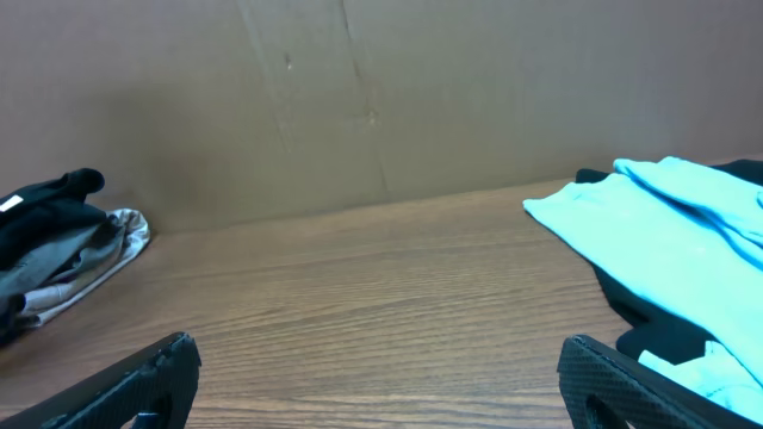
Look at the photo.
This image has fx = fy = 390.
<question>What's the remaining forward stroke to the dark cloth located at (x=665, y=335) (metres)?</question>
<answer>0.14</answer>
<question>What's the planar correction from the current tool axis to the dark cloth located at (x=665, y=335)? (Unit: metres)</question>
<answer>right: 0.20; down: 0.12</answer>
